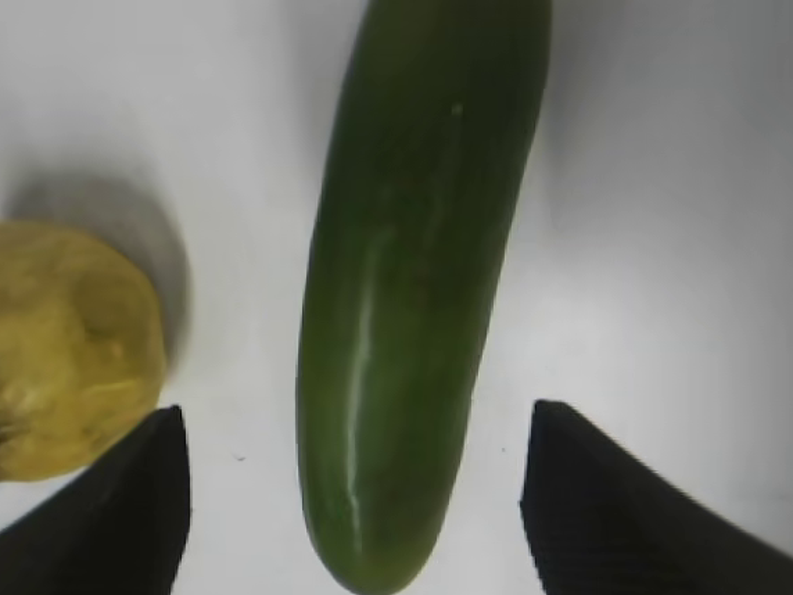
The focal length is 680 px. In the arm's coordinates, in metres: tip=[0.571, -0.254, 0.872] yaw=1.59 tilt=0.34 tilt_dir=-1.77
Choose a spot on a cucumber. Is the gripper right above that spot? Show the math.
Cucumber: at (415, 279)
Where the gripper would land: (408, 361)
Error right in the image ≈ 0.000 m
Error up in the image ≈ 0.019 m
Image right, in the arm's axes = (cos(yaw), sin(yaw)) = (cos(1.59), sin(1.59)) = (-0.019, 1.000)
Image up, in the arm's axes = (-sin(yaw), cos(yaw)) = (-1.000, -0.019)
Move = error right × image right + error up × image up = 0.000 × (-0.019, 1.000) + 0.019 × (-1.000, -0.019) = (-0.019, 0.000) m
Goal = tip + move = (0.571, -0.254) + (-0.019, 0.000) = (0.552, -0.254) m
Length of the move = √((-0.019)² + 0.000²) = 0.019 m
Lined up (within 0.02 m)? 0.019 < 0.02, so yes
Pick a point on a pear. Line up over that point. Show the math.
Pear: at (27, 355)
Where the gripper would land: (408, 361)
Error right in the image ≈ -0.093 m
Error up in the image ≈ -0.005 m
Image right, in the arm's axes = (cos(yaw), sin(yaw)) = (cos(1.59), sin(1.59)) = (-0.019, 1.000)
Image up, in the arm's axes = (-sin(yaw), cos(yaw)) = (-1.000, -0.019)
Move = error right × image right + error up × image up = -0.093 × (-0.019, 1.000) + (-0.005) × (-1.000, -0.019) = (0.007, -0.093) m
Goal = tip + move = (0.571, -0.254) + (0.007, -0.093) = (0.578, -0.347) m
Length of the move = √(0.007² + (-0.093)²) = 0.093 m
Lined up to begin with (within 0.02 m)? 0.093 ≥ 0.02, so no
